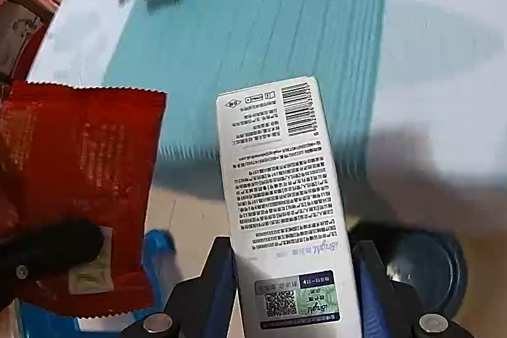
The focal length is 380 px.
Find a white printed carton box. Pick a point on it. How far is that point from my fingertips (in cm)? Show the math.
Where the fingertips would meet: at (293, 260), depth ≈ 12.9 cm
White printed carton box: at (282, 181), depth ≈ 11.0 cm
Ahead = object depth - fingertip depth = 11.0 - 12.9 = -1.9 cm
Right of the fingertips ≈ -0.3 cm
Down from the fingertips ≈ -2.9 cm
Straight-line distance = √(ahead² + right² + down²) = √((-1.9)² + (-0.3)² + (-2.9)²) = 3.5 cm
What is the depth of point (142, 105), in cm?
13.1
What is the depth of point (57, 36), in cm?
33.4
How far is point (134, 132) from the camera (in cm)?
12.9
